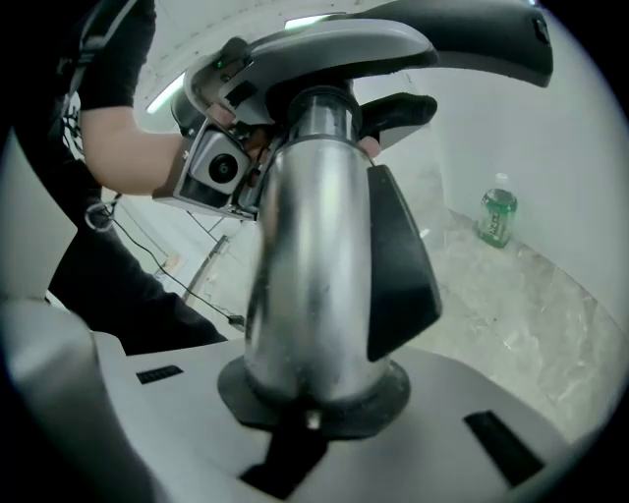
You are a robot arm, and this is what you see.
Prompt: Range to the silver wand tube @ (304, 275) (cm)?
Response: 5.0 centimetres

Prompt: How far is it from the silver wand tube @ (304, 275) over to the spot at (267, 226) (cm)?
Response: 2.8 centimetres

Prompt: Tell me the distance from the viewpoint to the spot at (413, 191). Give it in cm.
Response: 71.4 centimetres

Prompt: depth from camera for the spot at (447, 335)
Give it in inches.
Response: 9.9 inches

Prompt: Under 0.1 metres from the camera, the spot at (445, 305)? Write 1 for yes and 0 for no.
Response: 0

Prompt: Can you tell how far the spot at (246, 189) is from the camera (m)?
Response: 0.103 metres

